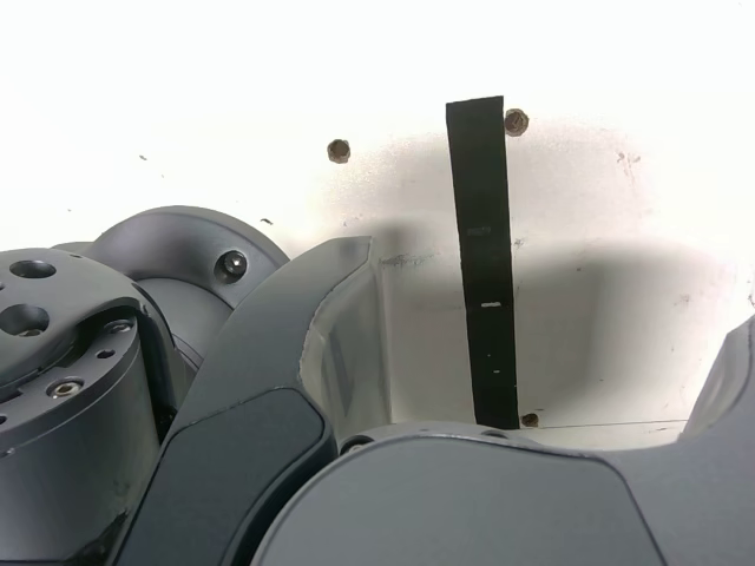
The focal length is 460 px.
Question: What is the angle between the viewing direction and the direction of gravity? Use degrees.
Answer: 25

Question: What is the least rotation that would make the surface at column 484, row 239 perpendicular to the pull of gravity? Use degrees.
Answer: 0

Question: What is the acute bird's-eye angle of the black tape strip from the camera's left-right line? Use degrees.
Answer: 81

